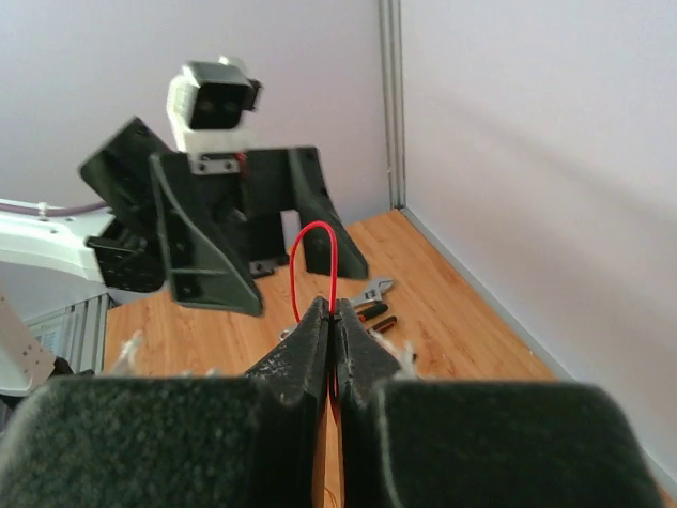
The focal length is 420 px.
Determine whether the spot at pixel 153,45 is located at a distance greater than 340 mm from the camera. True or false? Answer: True
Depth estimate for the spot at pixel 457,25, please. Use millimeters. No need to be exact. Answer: 636 mm
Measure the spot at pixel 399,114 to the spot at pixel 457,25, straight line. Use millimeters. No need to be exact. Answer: 288 mm
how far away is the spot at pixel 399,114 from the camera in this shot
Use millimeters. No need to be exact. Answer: 916 mm
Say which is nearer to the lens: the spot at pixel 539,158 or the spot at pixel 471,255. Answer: The spot at pixel 539,158
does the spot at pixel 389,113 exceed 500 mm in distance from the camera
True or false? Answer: True
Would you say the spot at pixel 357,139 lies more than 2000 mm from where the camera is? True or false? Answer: False
